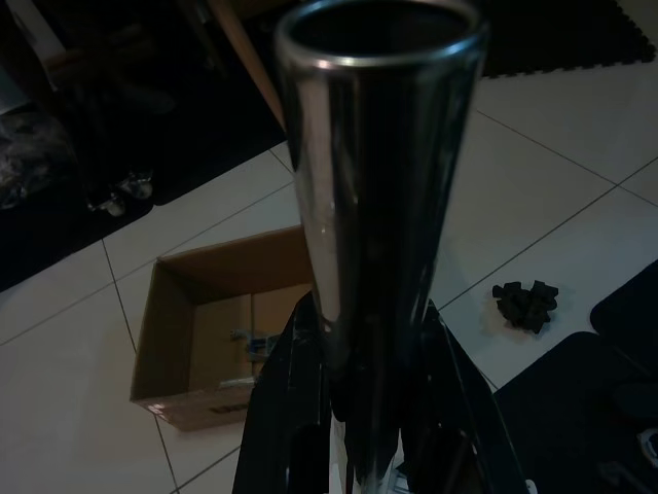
### Let me know how far beyond point (137, 395) point (246, 355) sits along the viewing direction. Roughly is fine.
16 centimeters farther.

### Is point (480, 270) at less than 200 centimeters from the camera? Answer yes or no.
Yes

### Which is closer: point (467, 327), point (98, 312)?
Should be point (467, 327).

### Q: distance between point (467, 327) and point (98, 312)? Roughly is fine.
Just about 81 centimeters.

### How far away does point (165, 260) sit from the point where this was shot? Roughly is fine.
Approximately 78 centimeters.

### What is the Euclidean distance between point (480, 270) and point (246, 355)? Roughly is fine.
I get 49 centimeters.

### What's the camera depth reading for point (520, 315)? Roughly is fine.
Somewhere near 69 centimeters.

